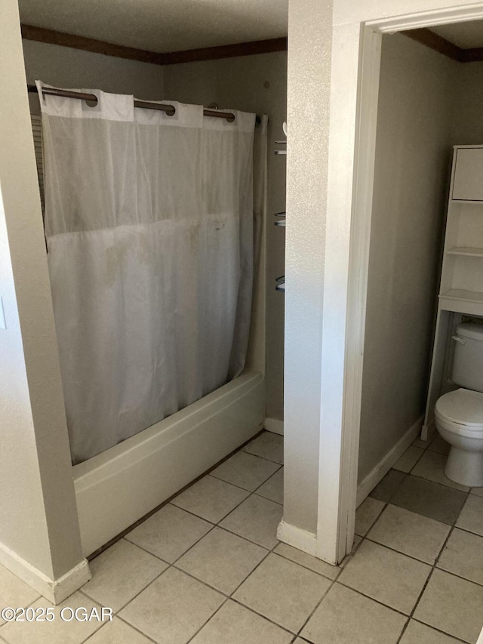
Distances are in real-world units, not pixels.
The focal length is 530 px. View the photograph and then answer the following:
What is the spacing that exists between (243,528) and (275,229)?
1583 millimetres

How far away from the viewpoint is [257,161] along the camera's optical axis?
2.95m

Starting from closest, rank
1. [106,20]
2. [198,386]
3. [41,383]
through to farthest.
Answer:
1. [41,383]
2. [106,20]
3. [198,386]

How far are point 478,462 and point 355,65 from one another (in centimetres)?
202

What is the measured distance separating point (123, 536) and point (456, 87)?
2.81 m

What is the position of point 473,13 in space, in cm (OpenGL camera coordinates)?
(66, 87, -150)

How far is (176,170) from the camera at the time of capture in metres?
2.46

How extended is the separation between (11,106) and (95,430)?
1343mm

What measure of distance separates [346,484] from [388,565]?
0.41 metres

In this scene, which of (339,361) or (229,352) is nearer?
(339,361)

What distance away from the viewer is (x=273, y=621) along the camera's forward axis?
1929 millimetres

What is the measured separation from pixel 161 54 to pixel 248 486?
245cm

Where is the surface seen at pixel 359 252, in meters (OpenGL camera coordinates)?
(0.42, 0.25, -1.88)

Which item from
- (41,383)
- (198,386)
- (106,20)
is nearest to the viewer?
(41,383)

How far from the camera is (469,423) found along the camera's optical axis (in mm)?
2594

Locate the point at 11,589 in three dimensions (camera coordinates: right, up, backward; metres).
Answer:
(-0.90, -1.04, -2.08)

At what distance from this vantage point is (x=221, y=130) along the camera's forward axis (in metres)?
2.64

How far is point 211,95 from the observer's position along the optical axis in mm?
2986

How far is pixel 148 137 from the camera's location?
7.44 ft

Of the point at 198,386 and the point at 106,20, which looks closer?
the point at 106,20

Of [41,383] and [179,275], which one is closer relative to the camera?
[41,383]

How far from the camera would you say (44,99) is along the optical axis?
6.17 ft

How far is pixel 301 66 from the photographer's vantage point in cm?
181
